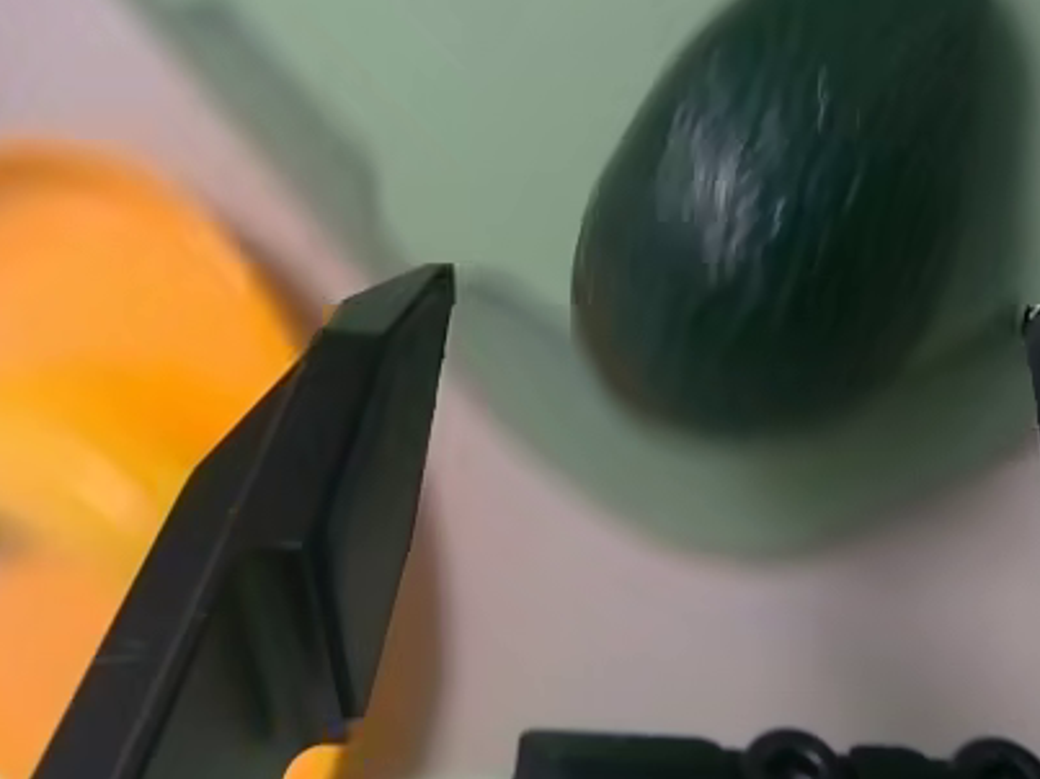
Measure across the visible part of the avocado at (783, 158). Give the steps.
True size ≈ 6.0 cm
Endpoints: (684, 50), (935, 324)
Size in pixels = √((935 - 684)² + (324 - 50)²) = 372 px
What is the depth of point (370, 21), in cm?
24.2
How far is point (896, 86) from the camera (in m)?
0.154
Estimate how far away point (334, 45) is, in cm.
24.7
